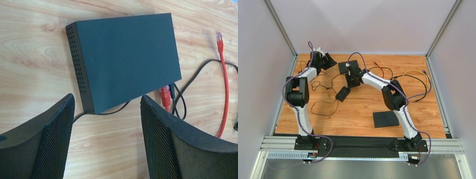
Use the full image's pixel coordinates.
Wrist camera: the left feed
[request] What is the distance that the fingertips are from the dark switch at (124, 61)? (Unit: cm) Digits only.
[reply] 10.7
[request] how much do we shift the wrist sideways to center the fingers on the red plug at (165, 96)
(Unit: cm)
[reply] right 8.3
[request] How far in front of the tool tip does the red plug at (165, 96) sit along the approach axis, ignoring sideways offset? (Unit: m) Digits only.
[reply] 0.092
